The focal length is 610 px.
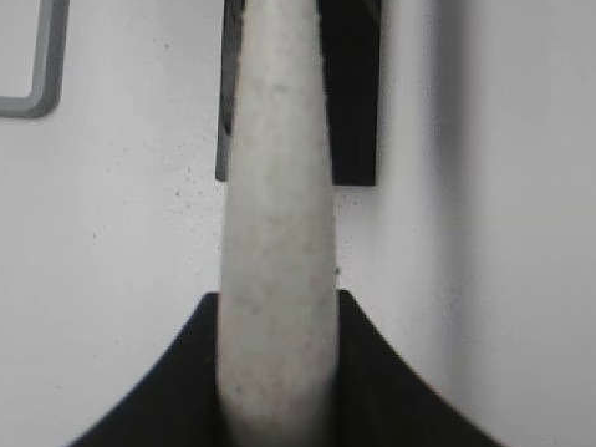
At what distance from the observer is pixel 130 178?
0.31 metres

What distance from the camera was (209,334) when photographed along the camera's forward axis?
98mm

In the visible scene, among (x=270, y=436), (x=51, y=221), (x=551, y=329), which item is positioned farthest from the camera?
(x=51, y=221)

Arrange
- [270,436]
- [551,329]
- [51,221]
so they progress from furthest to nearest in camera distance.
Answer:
1. [51,221]
2. [551,329]
3. [270,436]

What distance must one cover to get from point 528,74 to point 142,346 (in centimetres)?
23.0

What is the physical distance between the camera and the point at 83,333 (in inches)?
12.14

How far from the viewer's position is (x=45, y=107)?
31.5 cm

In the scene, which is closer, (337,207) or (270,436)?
(270,436)

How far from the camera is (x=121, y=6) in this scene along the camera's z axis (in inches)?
12.51

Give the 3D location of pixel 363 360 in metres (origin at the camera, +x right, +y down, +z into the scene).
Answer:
(0.010, 0.020, 0.090)

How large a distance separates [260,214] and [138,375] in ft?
0.79

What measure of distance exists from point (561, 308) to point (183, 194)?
0.19 m

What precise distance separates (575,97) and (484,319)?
0.11m

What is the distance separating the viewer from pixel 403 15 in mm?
304

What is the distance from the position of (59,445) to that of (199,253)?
11.8cm

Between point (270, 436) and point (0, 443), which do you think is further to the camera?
point (0, 443)

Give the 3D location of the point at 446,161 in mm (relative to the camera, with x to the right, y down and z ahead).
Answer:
(72, -30, 297)

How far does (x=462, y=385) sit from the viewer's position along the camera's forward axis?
28.9 centimetres

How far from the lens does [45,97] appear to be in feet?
1.03

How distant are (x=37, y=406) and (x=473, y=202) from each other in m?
0.24

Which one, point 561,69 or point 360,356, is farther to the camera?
point 561,69

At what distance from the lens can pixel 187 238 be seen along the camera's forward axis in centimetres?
30.7

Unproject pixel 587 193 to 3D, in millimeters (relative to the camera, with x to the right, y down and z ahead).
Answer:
(135, -14, 290)
